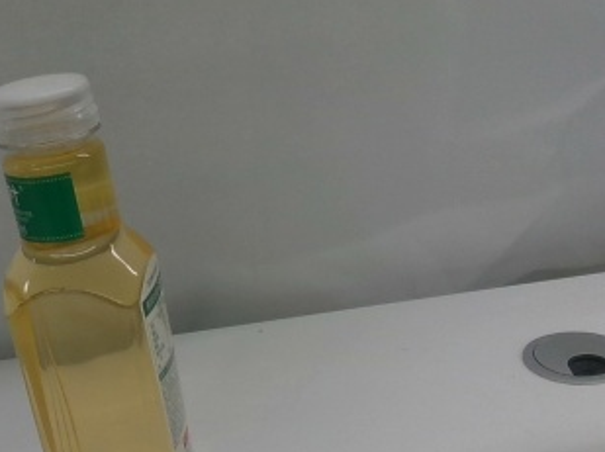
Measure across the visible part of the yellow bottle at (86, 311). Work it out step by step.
Physical size: about 6.4 cm
Opposite edges: (11, 325), (165, 298)
Size in the image = sqrt((165 - 11)^2 + (325 - 298)^2) = 156 px
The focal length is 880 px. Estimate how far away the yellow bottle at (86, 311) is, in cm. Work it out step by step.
Depth = focal length * physical size / size in the image = 880 * 6.4 / 156 = 36.1 cm
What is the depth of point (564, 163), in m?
0.585
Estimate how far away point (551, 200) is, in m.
0.596
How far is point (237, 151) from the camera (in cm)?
55.7
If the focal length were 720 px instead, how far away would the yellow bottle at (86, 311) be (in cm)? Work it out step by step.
Depth = focal length * physical size / size in the image = 720 * 6.4 / 156 = 29.5 cm
